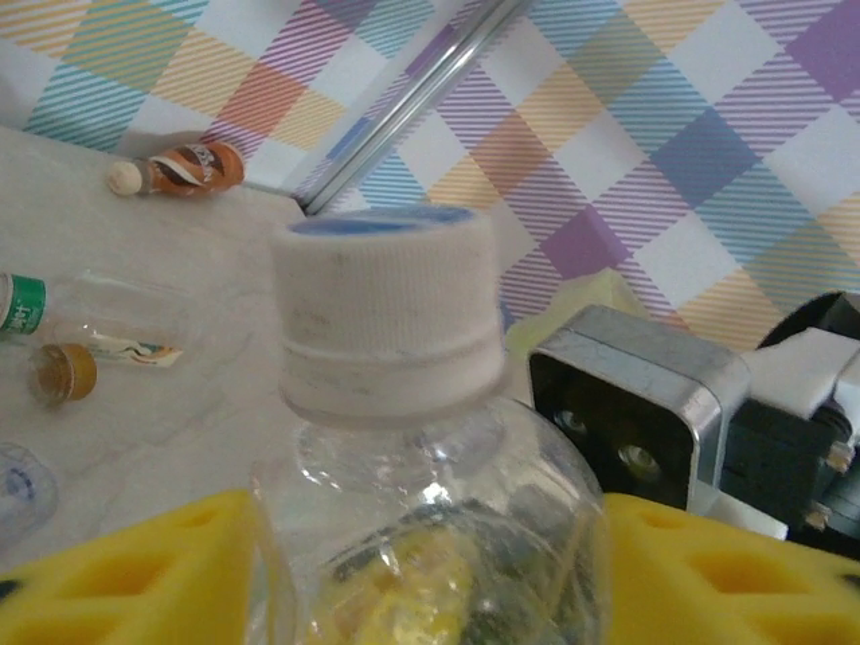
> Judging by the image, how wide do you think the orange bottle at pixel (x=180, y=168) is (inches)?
2.0 in
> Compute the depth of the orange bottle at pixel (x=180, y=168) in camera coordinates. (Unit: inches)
22.5 in
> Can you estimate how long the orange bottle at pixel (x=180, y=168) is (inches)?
6.3 in
